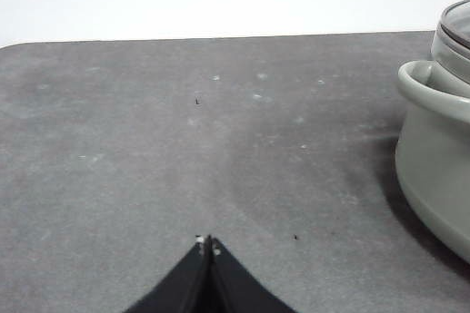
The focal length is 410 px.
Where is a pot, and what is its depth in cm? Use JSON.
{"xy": [447, 160], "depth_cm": 25.6}
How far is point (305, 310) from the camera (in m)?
0.257
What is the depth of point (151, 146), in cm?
43.0
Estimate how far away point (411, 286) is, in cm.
26.9
